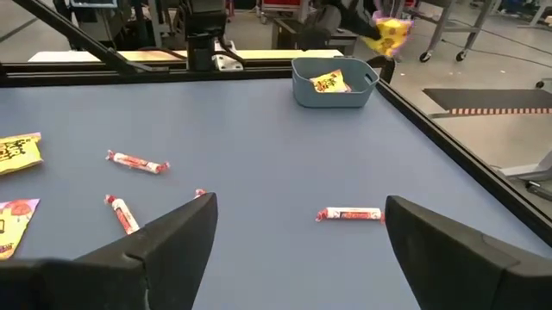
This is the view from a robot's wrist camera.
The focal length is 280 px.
**Question:** Should the end effector go left or right so it's aligned with the yellow candy packet seen at (393, 27)?
**Answer:** Right.

**Question:** Along the direction of approach, how far does the yellow candy packet seen at (393, 27) lie ahead of the tips? Round it.
**Answer:** 29 cm.

**Question:** Tell me the up/down offset of the yellow candy packet seen at (393, 27) relative to the end effector's line of sight in the wrist image. Round it.
**Answer:** 9 cm up.

